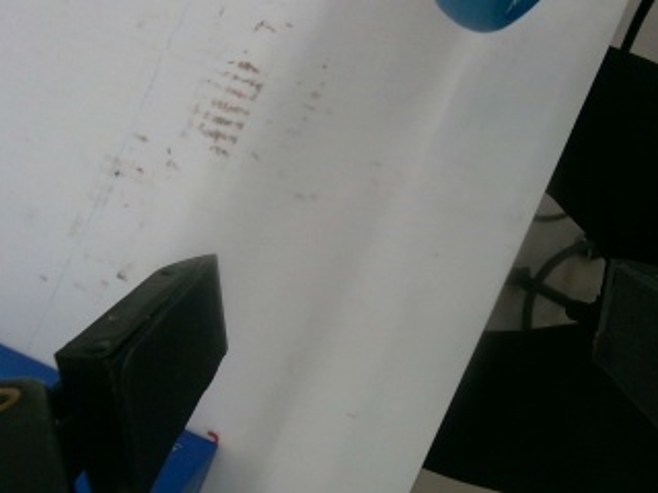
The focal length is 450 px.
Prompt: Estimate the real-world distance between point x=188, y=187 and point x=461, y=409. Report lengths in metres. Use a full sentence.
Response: A string stretched from point x=188, y=187 to point x=461, y=409 would measure 0.318 metres.

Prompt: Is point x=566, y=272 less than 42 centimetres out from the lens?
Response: nope

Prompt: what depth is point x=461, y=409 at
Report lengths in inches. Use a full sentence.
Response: The estimated depth of point x=461, y=409 from the camera is 16.6 inches.

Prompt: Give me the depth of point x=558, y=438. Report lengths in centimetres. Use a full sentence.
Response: The z-distance from the camera to point x=558, y=438 is 39.5 centimetres.

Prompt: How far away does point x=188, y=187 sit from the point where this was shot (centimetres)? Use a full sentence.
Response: Seen from the camera, point x=188, y=187 lies at a depth of 34.1 centimetres.

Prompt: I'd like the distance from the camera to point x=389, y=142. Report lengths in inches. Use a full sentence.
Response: From the lens, point x=389, y=142 is about 13.0 inches away.

